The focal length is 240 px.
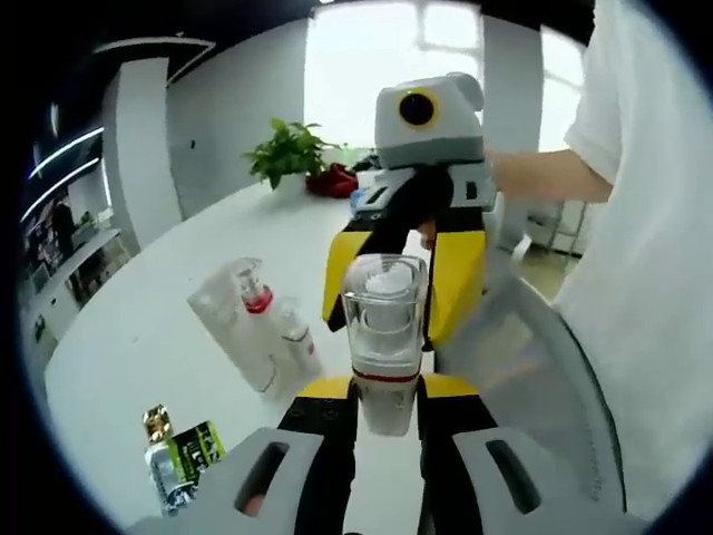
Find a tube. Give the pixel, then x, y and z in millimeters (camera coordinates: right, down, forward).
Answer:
(228, 336), at (-140, 57, 183)

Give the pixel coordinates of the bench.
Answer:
(135, 336)

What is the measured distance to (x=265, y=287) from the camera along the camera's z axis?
0.247 meters

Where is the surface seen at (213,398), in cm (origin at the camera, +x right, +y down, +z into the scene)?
(-23.7, 17.7, 24.1)

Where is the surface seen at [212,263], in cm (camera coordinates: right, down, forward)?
(-46.0, -3.1, 53.4)

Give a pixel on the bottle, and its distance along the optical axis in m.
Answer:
(384, 336), 0.078 m

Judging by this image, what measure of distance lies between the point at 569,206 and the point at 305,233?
2.259 meters

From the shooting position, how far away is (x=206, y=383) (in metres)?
0.257

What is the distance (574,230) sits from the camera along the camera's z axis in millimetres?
1681

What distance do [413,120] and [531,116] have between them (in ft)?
7.777

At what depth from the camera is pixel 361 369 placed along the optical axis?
0.284ft

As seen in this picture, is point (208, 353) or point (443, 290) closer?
point (443, 290)

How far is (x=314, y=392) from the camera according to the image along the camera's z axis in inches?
3.49

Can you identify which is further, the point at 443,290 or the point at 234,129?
the point at 234,129

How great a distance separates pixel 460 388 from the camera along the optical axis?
87mm

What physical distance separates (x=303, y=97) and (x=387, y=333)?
2559 millimetres

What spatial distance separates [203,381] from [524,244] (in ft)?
4.285

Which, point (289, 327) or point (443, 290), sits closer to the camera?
point (443, 290)

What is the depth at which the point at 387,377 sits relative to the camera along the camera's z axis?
0.279ft

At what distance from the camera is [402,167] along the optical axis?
0.161 meters
